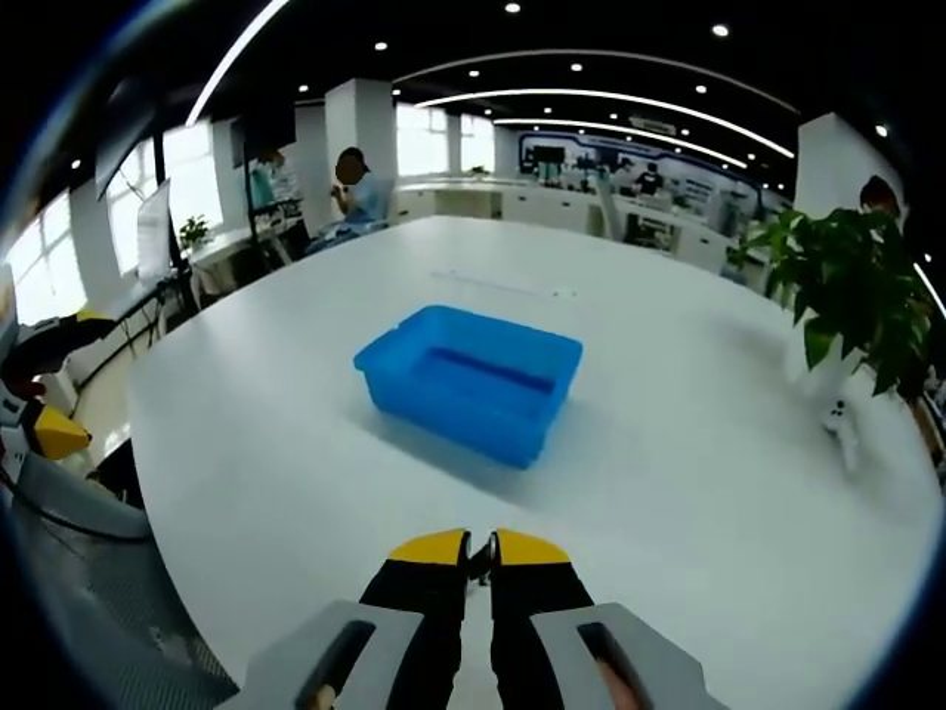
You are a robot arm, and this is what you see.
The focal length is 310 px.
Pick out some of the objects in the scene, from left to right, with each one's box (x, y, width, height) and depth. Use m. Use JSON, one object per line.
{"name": "blue plastic bin", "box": [355, 306, 227, 161], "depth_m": 0.296}
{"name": "computer monitor", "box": [534, 145, 31, 19], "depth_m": 4.317}
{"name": "computer monitor", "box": [597, 148, 24, 25], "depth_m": 4.021}

